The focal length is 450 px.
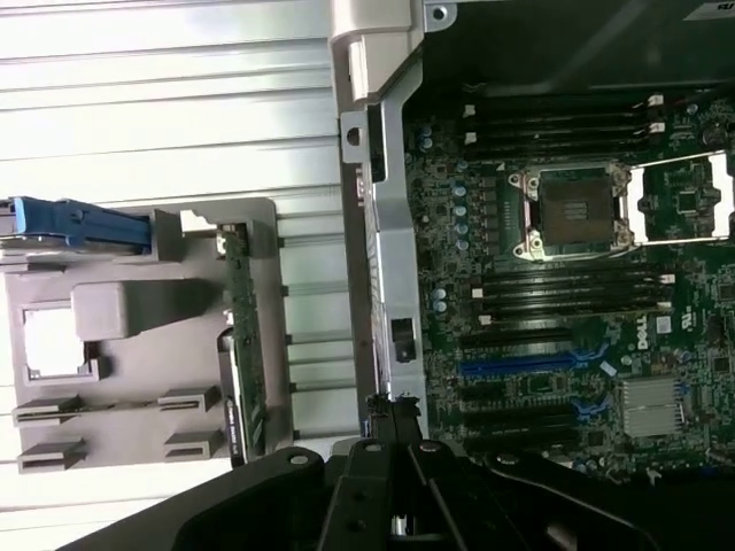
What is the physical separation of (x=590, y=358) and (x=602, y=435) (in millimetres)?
67

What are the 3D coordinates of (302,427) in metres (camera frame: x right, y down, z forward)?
(-0.053, 0.121, 0.372)

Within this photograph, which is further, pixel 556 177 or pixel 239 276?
pixel 556 177

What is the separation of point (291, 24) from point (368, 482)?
0.371 metres

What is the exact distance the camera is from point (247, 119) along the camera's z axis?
36.3 centimetres

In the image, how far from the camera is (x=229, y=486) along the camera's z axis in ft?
0.292

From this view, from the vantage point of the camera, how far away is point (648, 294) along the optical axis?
0.353 metres

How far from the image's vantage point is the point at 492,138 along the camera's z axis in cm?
34.8

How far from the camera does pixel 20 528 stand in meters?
0.374

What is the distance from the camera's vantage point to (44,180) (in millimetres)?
364

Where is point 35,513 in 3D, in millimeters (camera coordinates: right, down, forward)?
(-277, 195, 374)

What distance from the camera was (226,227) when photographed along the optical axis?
1.004 ft

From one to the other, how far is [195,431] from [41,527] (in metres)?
0.159

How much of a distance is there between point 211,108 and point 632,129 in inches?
13.14

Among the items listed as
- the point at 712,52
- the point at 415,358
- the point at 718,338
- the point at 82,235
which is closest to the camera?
the point at 415,358

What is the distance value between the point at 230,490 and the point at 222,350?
213mm

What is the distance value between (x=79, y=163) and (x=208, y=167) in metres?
0.105

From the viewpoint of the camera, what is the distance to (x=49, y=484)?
14.68 inches

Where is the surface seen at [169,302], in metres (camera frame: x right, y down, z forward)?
(-0.124, 0.014, 0.284)

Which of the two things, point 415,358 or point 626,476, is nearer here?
point 415,358

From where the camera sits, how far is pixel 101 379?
355 mm

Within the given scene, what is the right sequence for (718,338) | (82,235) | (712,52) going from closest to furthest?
1. (82,235)
2. (712,52)
3. (718,338)

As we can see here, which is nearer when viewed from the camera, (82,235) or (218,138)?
(82,235)
